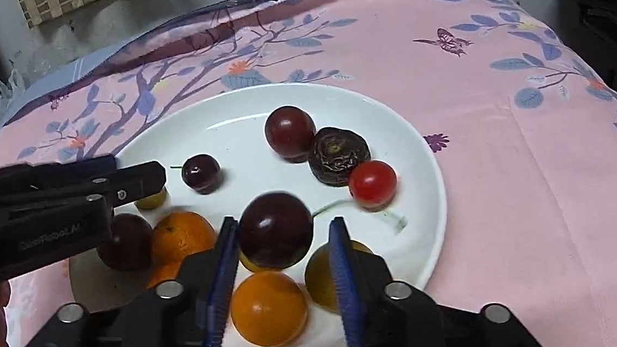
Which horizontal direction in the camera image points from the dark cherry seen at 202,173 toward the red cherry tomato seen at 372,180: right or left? Right
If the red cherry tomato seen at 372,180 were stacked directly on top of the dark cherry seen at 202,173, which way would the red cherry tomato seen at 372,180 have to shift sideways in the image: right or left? Left
